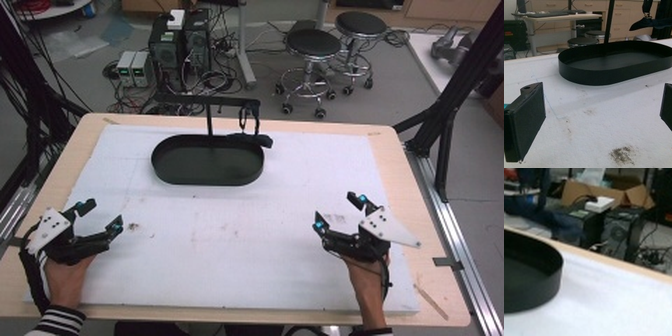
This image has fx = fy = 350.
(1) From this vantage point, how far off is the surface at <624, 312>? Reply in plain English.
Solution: It's roughly 37 cm from the lens.
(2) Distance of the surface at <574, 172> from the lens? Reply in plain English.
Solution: Close to 350 cm.
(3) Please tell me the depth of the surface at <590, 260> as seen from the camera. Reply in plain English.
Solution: Estimated at 49 cm.
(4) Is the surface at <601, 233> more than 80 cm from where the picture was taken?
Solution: Yes
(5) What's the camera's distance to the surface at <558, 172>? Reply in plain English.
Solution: About 362 cm.
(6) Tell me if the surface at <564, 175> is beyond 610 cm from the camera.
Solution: No
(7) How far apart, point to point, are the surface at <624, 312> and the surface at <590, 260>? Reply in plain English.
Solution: ~13 cm
